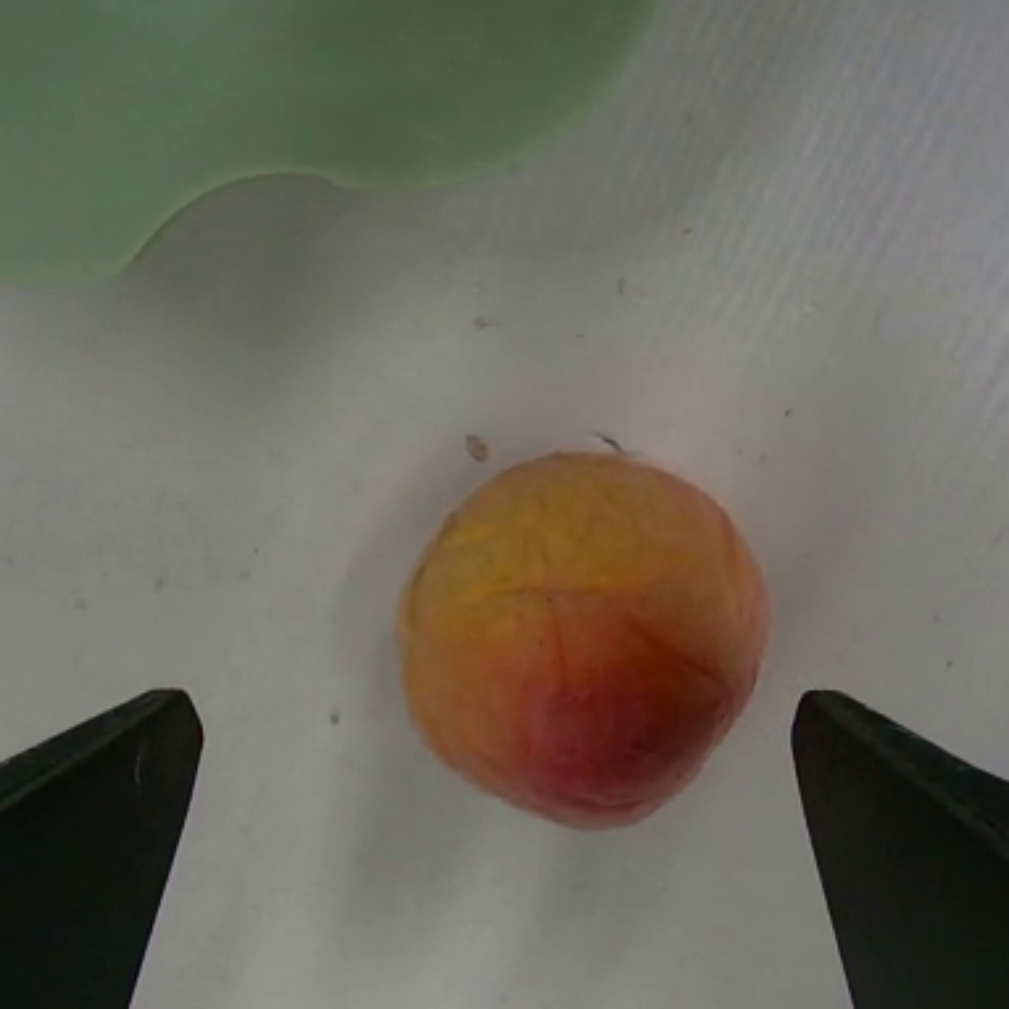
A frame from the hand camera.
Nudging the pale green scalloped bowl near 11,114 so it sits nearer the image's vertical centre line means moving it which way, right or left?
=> Right.
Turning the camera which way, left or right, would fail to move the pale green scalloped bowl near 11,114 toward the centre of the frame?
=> Right.
